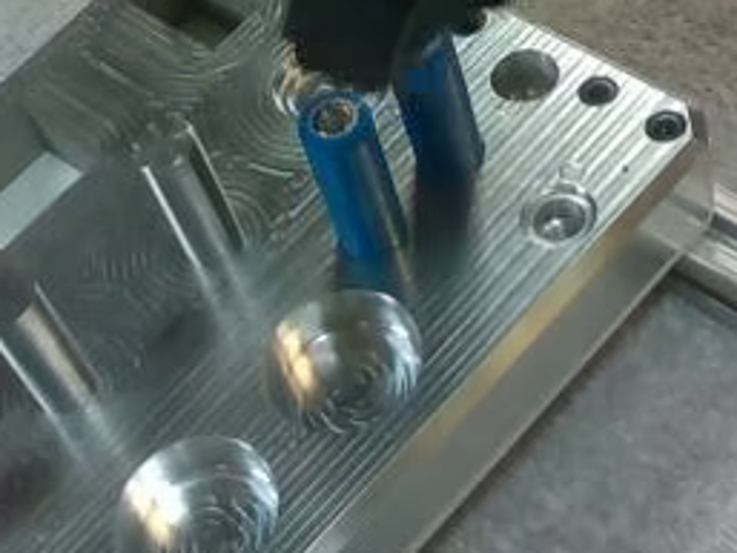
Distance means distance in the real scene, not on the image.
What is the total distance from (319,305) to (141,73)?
101mm

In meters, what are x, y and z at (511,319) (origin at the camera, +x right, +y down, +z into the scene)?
(0.034, 0.010, 0.409)

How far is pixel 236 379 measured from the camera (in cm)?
42.1

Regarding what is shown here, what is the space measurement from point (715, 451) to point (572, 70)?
10.3cm

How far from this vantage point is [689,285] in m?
0.465

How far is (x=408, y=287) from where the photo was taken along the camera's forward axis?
42.1 cm

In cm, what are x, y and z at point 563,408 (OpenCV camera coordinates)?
(5.1, 3.4, 45.5)

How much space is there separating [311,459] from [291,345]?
0.032m

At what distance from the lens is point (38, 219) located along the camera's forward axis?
0.464 m

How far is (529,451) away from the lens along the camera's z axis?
1.476ft

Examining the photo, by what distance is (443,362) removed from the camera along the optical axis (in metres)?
0.407

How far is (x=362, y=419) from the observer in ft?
1.327

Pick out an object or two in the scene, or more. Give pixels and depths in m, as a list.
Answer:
- fixture (87,373): 0.427 m

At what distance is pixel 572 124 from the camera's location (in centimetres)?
43.8

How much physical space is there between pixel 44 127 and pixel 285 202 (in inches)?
3.11
